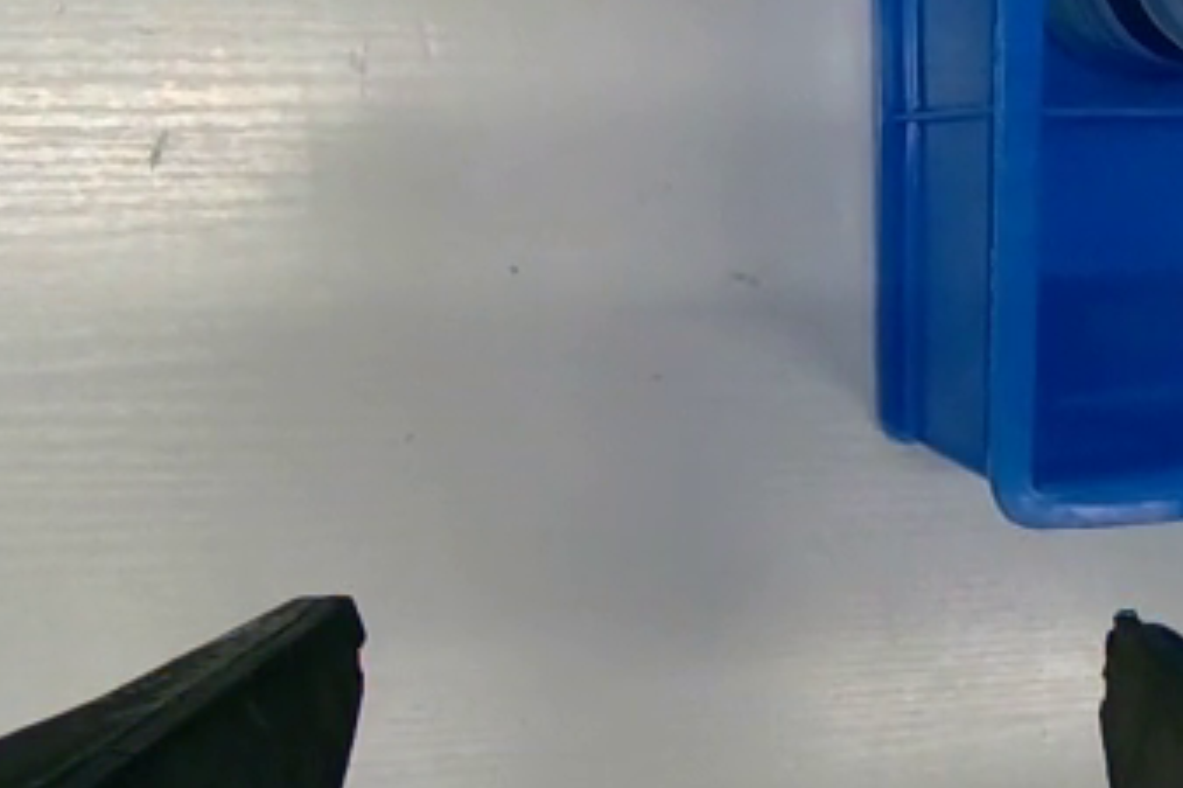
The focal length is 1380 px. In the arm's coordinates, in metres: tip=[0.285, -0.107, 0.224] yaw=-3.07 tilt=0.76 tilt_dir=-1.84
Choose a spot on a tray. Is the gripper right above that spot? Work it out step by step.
Tray: at (936, 54)
Going straight down, the gripper lands at: (496, 410)
Gap right in the image ≈ 0.096 m
Gap up in the image ≈ 0.086 m
Image right, in the arm's axes = (cos(yaw), sin(yaw)) = (cos(-3.07), sin(-3.07)) = (-0.997, -0.072)
Image up, in the arm's axes = (-sin(yaw), cos(yaw)) = (0.072, -0.997)
Move = gap right · image right + gap up · image up = 0.096 · (-0.997, -0.072) + 0.086 · (0.072, -0.997) = (-0.090, -0.093) m
New position = tip + move = (0.285, -0.107) + (-0.090, -0.093) = (0.195, -0.200) m
Length of the move = √((-0.090)² + (-0.093)²) = 0.129 m
Lined up (within 0.02 m)? 0.129 ≥ 0.02, so no
